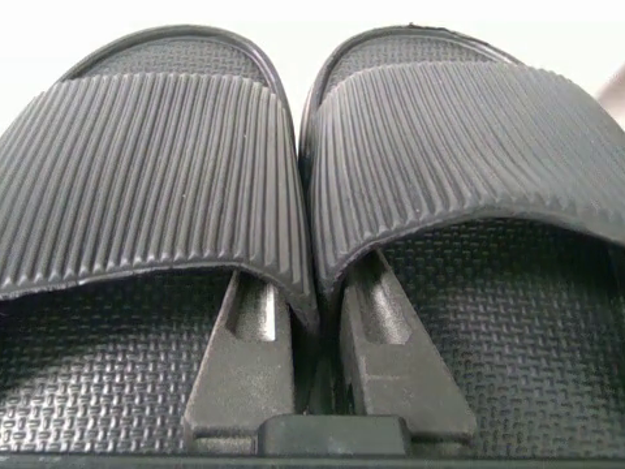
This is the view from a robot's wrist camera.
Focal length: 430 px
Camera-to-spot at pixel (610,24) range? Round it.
27 centimeters
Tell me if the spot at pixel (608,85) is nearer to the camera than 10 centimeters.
no
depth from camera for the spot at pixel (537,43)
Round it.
31 centimeters
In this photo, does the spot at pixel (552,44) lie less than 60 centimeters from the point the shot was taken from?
yes
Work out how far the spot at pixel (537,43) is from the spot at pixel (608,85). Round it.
5 centimeters
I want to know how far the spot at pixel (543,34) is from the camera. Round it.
30 centimeters
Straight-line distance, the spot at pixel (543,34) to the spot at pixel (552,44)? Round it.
1 centimeter
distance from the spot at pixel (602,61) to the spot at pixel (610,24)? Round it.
2 centimeters
